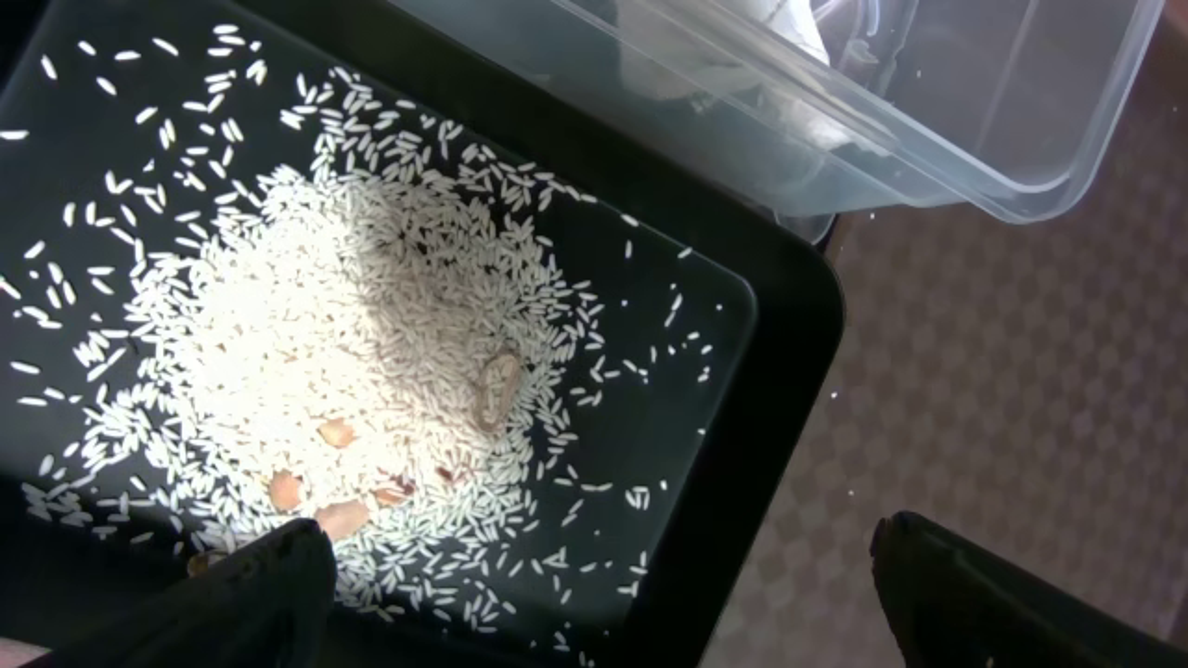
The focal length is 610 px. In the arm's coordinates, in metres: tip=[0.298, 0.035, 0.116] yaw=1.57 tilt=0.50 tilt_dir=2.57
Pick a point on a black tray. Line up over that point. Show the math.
Black tray: pixel (361, 30)
Where the gripper would land: (496, 418)
Gap right in the picture ≈ -0.043 m
Gap up in the picture ≈ 0.123 m
Picture right, in the arm's axes = (cos(yaw), sin(yaw)) = (cos(1.57), sin(1.57)) = (0.001, 1.000)
Picture up, in the arm's axes = (-sin(yaw), cos(yaw)) = (-1.000, 0.001)
Move = gap right × picture right + gap up × picture up = -0.043 × (0.001, 1.000) + 0.123 × (-1.000, 0.001) = (-0.123, -0.043) m
Goal = tip + move = (0.298, 0.035) + (-0.123, -0.043) = (0.175, -0.008) m
Length of the move = √((-0.123)² + (-0.043)²) = 0.130 m
Already lined up (within 0.02 m)? 0.130 ≥ 0.02, so no
